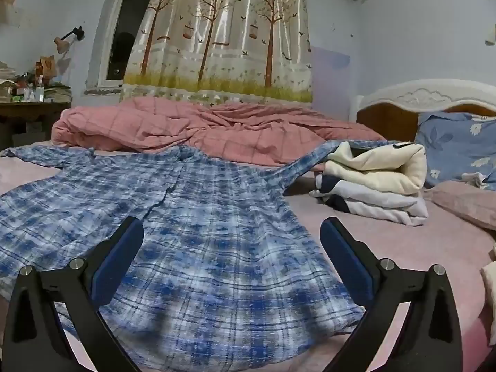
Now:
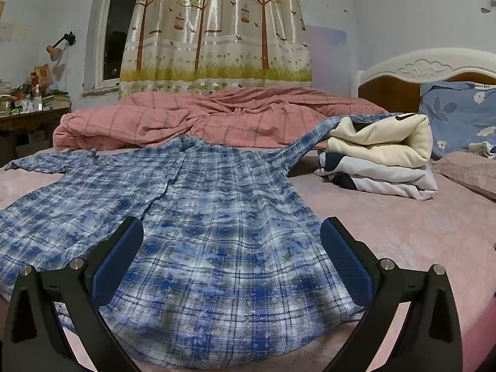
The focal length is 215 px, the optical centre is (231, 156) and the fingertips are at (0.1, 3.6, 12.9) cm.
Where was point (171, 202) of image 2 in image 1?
[169, 211]
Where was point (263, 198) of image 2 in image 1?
[260, 214]
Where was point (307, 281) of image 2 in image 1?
[302, 295]
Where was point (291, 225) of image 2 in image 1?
[287, 242]
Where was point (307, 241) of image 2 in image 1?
[303, 257]
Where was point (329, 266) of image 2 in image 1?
[324, 282]
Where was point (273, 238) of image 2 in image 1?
[270, 253]
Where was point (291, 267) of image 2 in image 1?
[287, 281]
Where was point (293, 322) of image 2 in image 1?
[289, 332]
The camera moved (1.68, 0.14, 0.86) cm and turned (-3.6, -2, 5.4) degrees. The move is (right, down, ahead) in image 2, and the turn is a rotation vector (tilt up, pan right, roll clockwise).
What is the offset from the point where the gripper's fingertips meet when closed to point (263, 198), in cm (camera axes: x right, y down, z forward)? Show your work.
In image 1: (260, 214)
Lens distortion: small
Corrected for the turn = (260, 214) rotated by (3.6, 2, -5.4) degrees = (272, 197)
Disparity in x = 272 - 263 = 9 px, too small to triangulate
Estimated depth ≈ 36.0 cm
Right of the camera ≈ 5.5 cm
Down from the camera ≈ 7.1 cm
Offset = (right, down, depth) - fingertips = (5.5, 7.1, 36.0) - (0.1, 3.6, 12.9) = (5.4, 3.5, 23.1) cm
Between the fingers? no
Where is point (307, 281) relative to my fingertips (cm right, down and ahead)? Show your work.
In image 1: (302, 295)
Lens distortion: too large to triangulate
Estimated depth ≈ 15.8 cm
Right of the camera ≈ 6.7 cm
Down from the camera ≈ 11.1 cm
Offset = (right, down, depth) - fingertips = (6.7, 11.1, 15.8) - (0.1, 3.6, 12.9) = (6.6, 7.5, 2.9) cm
Between the fingers? no
